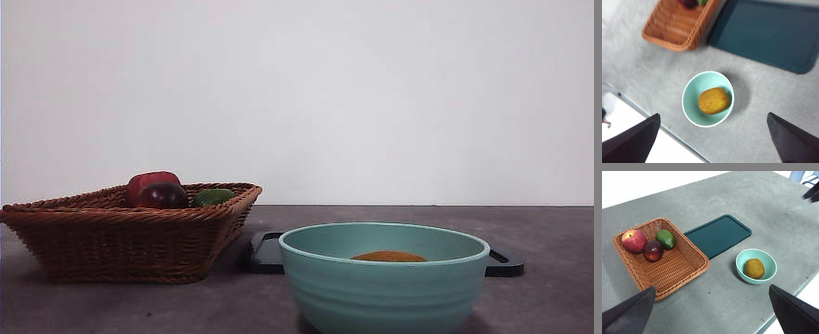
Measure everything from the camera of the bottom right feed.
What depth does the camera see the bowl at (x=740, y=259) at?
19.5in
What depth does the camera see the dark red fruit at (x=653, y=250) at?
18.5in
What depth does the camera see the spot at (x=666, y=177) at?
31.7in
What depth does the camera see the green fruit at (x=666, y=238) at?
19.9in
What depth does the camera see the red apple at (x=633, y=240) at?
18.7in
